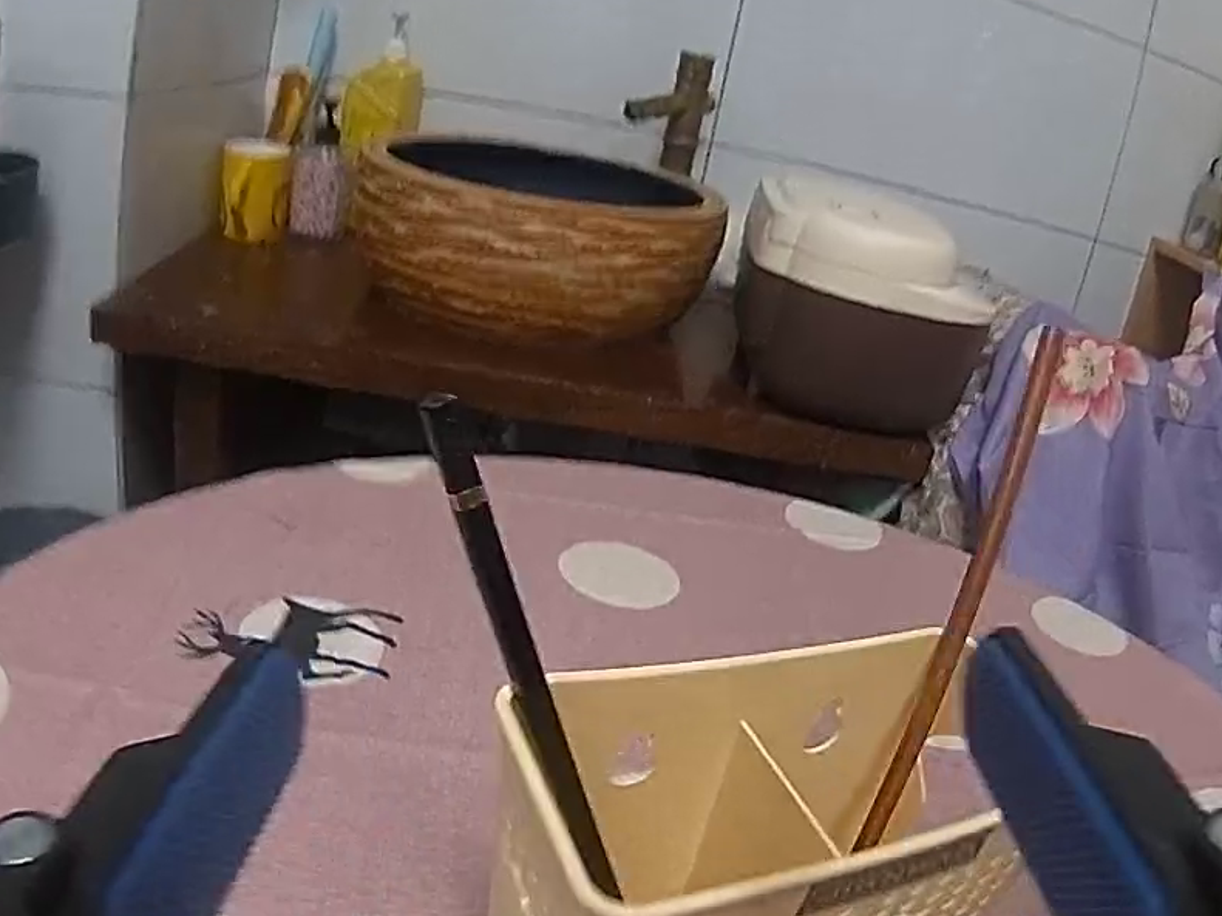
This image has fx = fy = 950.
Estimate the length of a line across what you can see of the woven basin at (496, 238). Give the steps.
Real size ≈ 34.5 cm
Opposite edges: (352, 209), (705, 279)
Apparent size = √((705 - 352)² + (279 - 209)²) = 360 px
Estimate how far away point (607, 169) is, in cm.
111.2
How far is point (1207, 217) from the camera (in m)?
1.20
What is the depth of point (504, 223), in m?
0.79
